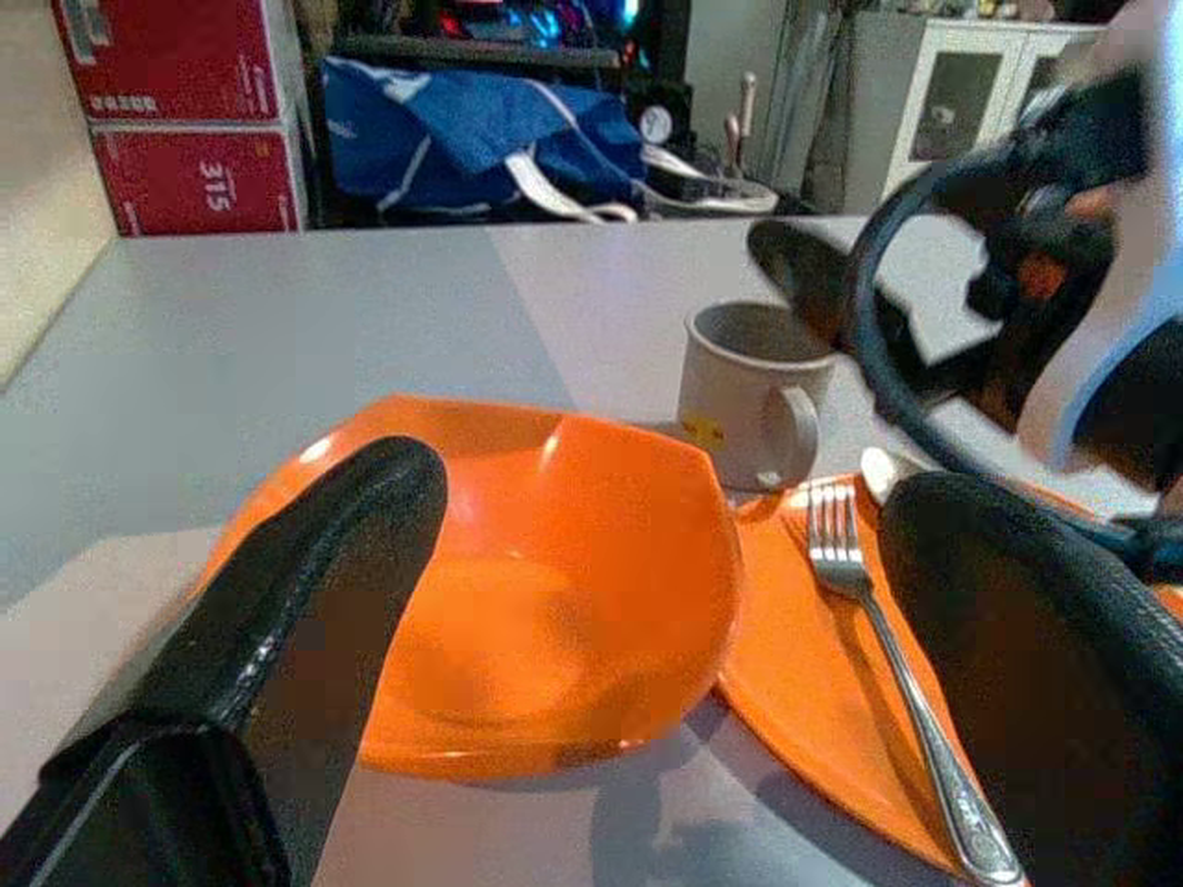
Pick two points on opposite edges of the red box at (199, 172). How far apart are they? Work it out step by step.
Physical size ≈ 8.8 cm
Opposite edges: (198, 128), (202, 231)
Apparent size = sqrt((202 - 198)^2 + (231 - 128)^2) = 103 px
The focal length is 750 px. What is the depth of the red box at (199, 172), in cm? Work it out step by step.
Depth = focal length * physical size / apparent size = 750 * 8.8 / 103 = 64.1 cm
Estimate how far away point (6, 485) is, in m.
0.364
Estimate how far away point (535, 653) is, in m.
0.292
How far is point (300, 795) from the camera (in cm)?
6.7
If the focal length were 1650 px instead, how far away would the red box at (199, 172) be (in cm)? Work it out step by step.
Depth = focal length * physical size / apparent size = 1650 * 8.8 / 103 = 141.0 cm
